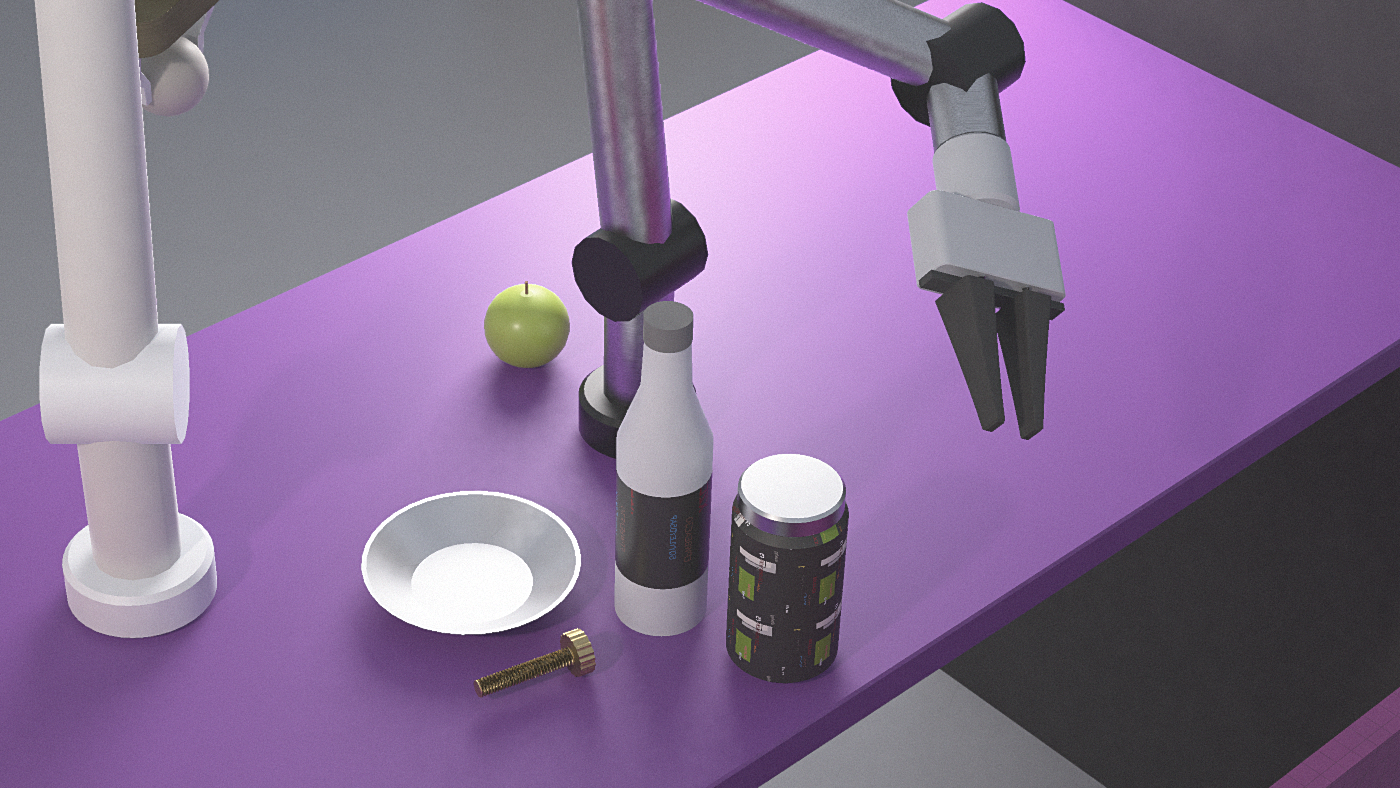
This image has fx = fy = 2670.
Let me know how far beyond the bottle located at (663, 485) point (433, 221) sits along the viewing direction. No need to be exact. 2.0 metres
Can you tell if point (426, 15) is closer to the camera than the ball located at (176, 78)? No
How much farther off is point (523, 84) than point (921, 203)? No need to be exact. 2.2 metres
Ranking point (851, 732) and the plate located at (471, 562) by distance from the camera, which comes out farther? Point (851, 732)
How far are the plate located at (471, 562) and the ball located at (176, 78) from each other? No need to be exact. 0.4 metres
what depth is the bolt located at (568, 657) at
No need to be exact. 1.7 metres
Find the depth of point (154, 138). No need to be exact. 3.8 metres
